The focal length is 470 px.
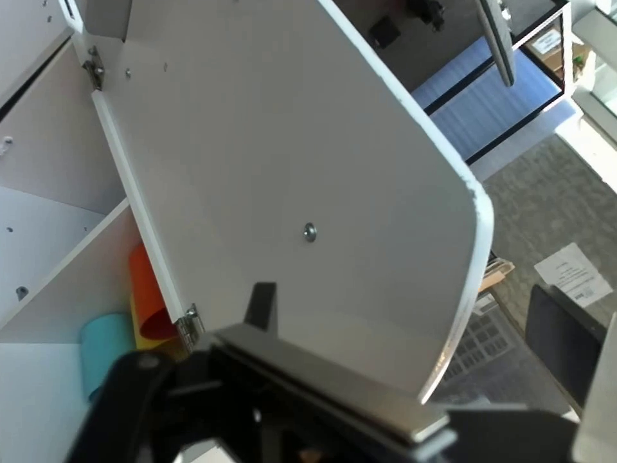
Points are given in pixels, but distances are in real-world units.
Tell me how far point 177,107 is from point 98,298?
272mm

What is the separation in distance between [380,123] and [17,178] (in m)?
0.633

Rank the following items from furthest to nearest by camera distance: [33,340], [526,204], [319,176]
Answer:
[526,204], [33,340], [319,176]

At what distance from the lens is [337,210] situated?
219mm

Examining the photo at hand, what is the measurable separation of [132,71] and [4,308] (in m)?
0.323

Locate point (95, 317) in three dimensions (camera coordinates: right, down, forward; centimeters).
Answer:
(-24.6, 9.9, 54.8)

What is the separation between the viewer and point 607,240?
1.962 meters

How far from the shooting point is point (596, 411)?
87mm

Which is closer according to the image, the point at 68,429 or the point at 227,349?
the point at 227,349

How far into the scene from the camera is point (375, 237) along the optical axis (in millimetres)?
201

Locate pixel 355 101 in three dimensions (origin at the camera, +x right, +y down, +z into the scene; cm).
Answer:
(2.1, -5.7, 20.8)

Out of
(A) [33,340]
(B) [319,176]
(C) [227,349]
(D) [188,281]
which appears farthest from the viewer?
(A) [33,340]

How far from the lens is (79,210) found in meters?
0.742

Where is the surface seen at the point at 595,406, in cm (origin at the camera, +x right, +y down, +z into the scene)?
(5.5, 3.3, 8.9)

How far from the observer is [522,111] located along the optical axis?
5.861ft

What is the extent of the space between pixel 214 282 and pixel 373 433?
24.4 cm

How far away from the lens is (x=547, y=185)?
6.955 feet

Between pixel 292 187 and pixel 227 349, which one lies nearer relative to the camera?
pixel 227 349

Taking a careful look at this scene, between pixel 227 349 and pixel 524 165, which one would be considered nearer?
pixel 227 349

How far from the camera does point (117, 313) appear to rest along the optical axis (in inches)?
21.91

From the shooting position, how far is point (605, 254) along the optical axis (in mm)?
1955

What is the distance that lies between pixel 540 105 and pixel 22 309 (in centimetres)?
183.3

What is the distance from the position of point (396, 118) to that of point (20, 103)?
1.841ft
